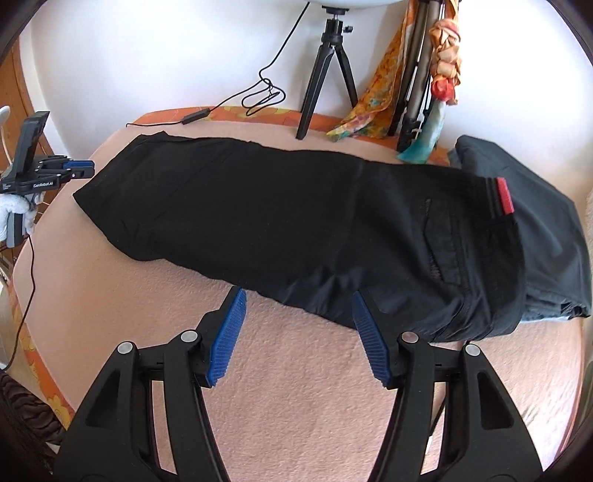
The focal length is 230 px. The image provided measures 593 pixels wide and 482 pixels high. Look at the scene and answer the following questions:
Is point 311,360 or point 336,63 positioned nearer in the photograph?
point 311,360

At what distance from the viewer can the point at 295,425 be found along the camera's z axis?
134 millimetres

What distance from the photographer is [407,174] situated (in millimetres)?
259

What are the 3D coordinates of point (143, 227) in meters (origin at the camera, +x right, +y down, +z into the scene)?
(-0.159, -0.008, 0.199)

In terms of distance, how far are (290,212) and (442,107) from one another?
0.26 meters

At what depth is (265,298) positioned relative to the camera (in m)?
0.20

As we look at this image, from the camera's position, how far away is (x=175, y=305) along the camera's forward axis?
7.51 inches

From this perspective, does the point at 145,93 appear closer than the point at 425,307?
No

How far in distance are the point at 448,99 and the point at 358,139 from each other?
6.54 inches

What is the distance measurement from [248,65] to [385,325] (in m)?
0.48

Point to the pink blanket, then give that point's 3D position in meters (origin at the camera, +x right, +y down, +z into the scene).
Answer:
(314, 370), at (0.014, 0.109, 0.162)

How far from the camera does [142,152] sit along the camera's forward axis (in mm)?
295

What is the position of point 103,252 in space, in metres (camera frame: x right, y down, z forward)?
(-0.253, 0.022, 0.221)

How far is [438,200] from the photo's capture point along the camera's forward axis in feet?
0.80

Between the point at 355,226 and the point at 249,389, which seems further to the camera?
the point at 355,226

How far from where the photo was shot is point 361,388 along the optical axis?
0.15 m

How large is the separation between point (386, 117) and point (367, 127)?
38 millimetres

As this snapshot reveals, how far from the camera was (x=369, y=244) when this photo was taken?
0.715 feet
